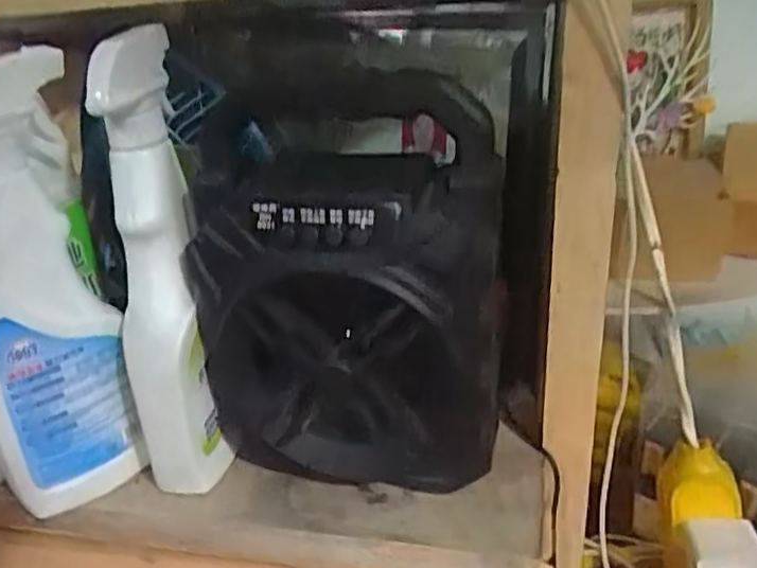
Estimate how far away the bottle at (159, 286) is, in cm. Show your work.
Opposite edges: (119, 34), (194, 494)
True size ≈ 26.8 cm
Size in the image = sqrt((194 - 119)^2 + (494 - 34)^2) = 466 px
Focal length ≈ 690 px
Distance from the camera = focal length * true size / size in the image = 690 * 26.8 / 466 = 39.7 cm
